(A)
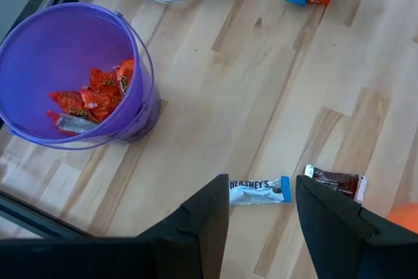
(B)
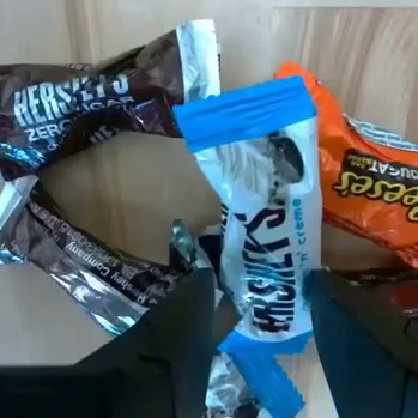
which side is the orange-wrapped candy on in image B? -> right
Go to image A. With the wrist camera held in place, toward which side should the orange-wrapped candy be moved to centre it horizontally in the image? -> right
